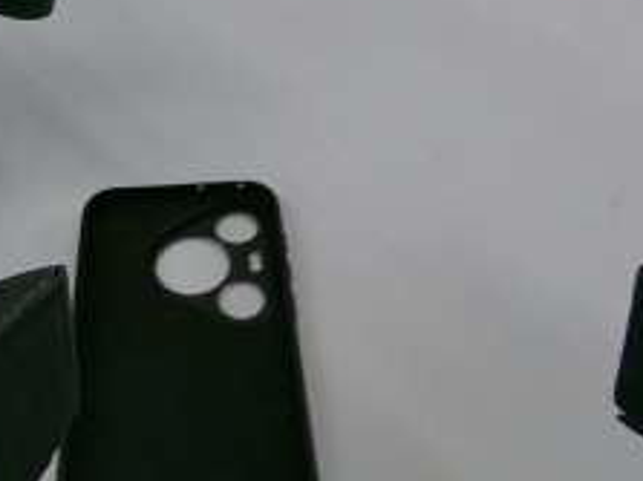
1. How far is the case seen at (185, 427) from where the picture was taken? (in cm) Use a full sentence.
Relative to the camera, the case seen at (185, 427) sits at a depth of 20cm.
2. does the point at (312, 324) sit further than 10cm away from the lens
Yes.
3. I need to know which is nearer the camera, the point at (612, 70) or the point at (252, 436). Use a full sentence.
Of the point at (612, 70) and the point at (252, 436), the camera is closer to the point at (252, 436).
4. Do you think the point at (284, 398) or the point at (482, 298) is closer to the camera? Use a full sentence.
Comparing the point at (284, 398) with the point at (482, 298), the nearer to the camera is the point at (284, 398).
5. For this photo, is the point at (237, 96) or the point at (183, 252) closer to the camera? Use a full sentence.
Measured from the camera, the closer of the point at (237, 96) and the point at (183, 252) is the point at (183, 252).
